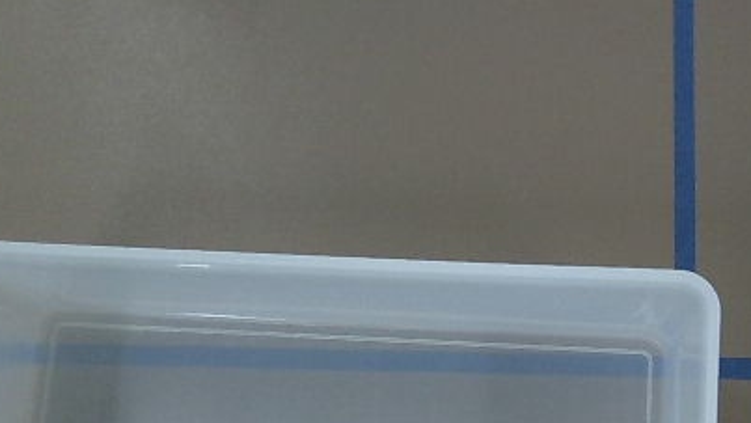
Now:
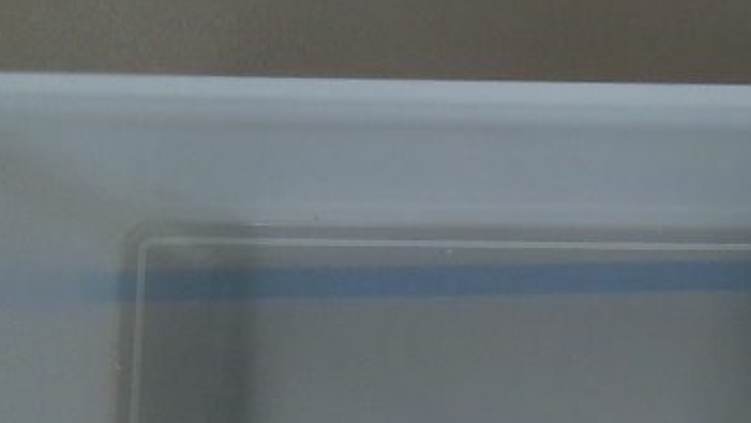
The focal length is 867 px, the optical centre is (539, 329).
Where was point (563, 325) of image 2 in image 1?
[325, 391]
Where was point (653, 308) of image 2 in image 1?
[386, 382]
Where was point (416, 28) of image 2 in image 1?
[245, 189]
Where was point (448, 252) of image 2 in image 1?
[252, 339]
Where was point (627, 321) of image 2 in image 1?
[367, 391]
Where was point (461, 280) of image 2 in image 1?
[259, 358]
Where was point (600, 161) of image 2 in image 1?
[312, 289]
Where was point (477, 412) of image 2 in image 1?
out of view
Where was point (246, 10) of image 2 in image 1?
[138, 174]
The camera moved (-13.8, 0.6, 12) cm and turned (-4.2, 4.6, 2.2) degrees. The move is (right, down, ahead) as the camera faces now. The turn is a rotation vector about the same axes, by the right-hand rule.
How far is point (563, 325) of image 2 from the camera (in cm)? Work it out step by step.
Match in image 1: (325, 391)
Lens distortion: small
With the camera's turn undone = (325, 391) rotated by (4.2, -4.6, -2.2) degrees = (252, 338)
Disparity in x = 252 - 563 = -311 px
Pixels from centre = 252 - 539 = -287 px
Depth = (focal length * move right - pixels from centre * move ahead) / disparity = (867 * (-13.8) - (-287) * 12) / (-311) = (-11964.6 - (-3444)) / (-311) = -8520.6 / (-311) = 27.4 cm
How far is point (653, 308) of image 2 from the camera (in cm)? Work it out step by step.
Match in image 1: (386, 382)
Lens distortion: small
With the camera's turn undone = (386, 382) rotated by (4.2, -4.6, -2.2) degrees = (314, 326)
Disparity in x = 314 - 653 = -339 px
Pixels from centre = 314 - 539 = -225 px
Depth = (focal length * move right - pixels from centre * move ahead) / disparity = (867 * (-13.8) - (-225) * 12) / (-339) = (-11964.6 - (-2700)) / (-339) = -9264.6 / (-339) = 27.3 cm
